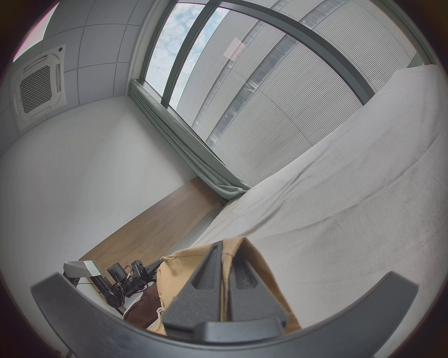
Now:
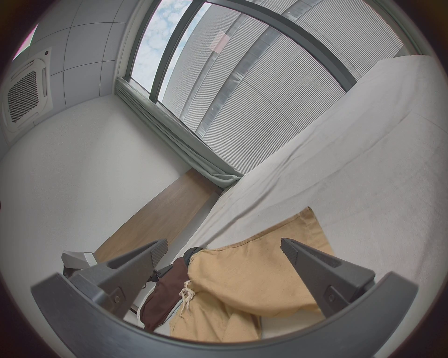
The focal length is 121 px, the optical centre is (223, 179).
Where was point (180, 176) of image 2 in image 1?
[185, 184]
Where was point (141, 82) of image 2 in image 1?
[154, 86]
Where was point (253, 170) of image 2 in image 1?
[259, 184]
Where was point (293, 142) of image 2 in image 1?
[304, 158]
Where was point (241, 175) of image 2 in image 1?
[247, 188]
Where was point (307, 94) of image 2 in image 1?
[322, 106]
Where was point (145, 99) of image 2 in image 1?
[156, 103]
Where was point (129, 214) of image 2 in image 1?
[129, 217]
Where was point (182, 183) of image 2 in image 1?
[186, 191]
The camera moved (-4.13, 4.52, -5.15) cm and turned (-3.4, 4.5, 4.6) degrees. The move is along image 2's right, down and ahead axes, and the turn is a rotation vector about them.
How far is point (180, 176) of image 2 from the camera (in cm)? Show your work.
Same point in image 1: (185, 184)
Lens distortion: small
Corrected for the turn = (185, 184) rotated by (3.4, -4.5, -4.6) degrees = (175, 180)
Disparity in x = 175 - 180 = -5 px, too small to triangulate
Depth ≈ 129.1 cm
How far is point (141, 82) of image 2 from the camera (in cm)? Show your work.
Same point in image 1: (154, 86)
Lens distortion: too large to triangulate
Depth ≈ 135.2 cm
